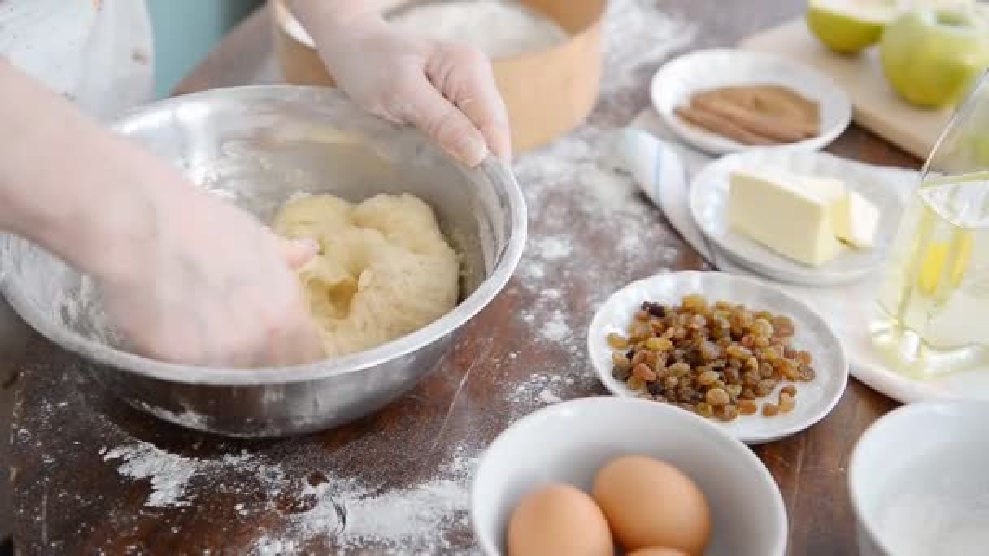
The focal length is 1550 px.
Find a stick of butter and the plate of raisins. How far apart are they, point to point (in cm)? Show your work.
Stick of butter: pixel (788, 213), depth ≈ 100.6 cm
Plate of raisins: pixel (721, 353), depth ≈ 91.0 cm
Offset in the image plane ≈ 10.4 cm
Depth offset = 100.6 - 91.0 = 9.6 cm
Distance = √(offset in the image plane² + depth offset²) = √(10.4² + 9.6²) = 14.2 cm
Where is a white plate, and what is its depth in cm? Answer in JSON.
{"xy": [740, 295], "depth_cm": 97.0}
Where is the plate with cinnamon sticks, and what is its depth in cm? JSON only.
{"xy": [749, 101], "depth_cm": 116.7}
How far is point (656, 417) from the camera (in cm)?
79.6
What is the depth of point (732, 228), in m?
1.037
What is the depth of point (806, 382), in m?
0.907
